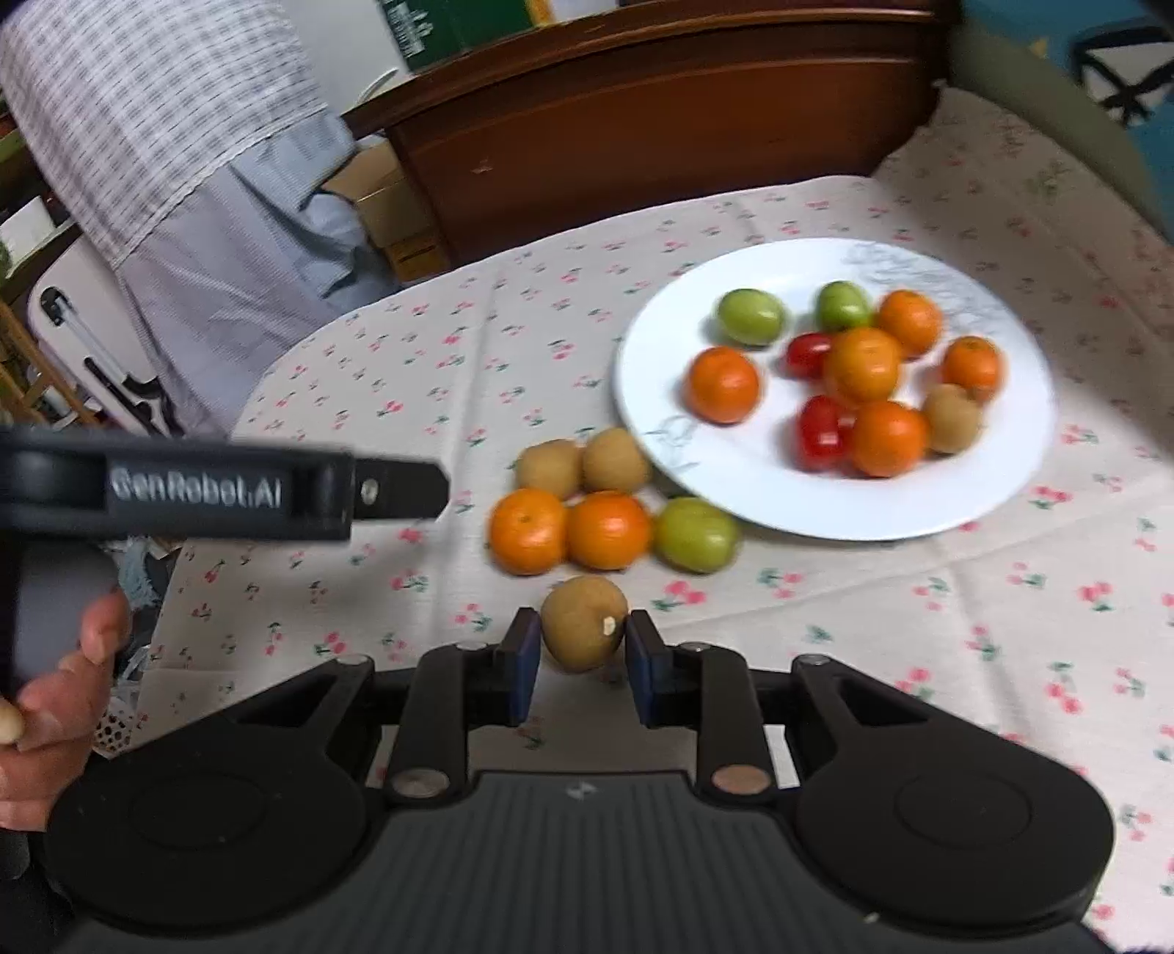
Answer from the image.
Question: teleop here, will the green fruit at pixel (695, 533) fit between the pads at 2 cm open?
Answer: No

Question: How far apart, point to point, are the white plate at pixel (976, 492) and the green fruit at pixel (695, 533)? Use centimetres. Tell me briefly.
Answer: roughly 10.6 cm

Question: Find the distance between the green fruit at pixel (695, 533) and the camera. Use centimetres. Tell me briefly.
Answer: Roughly 18.0 cm.

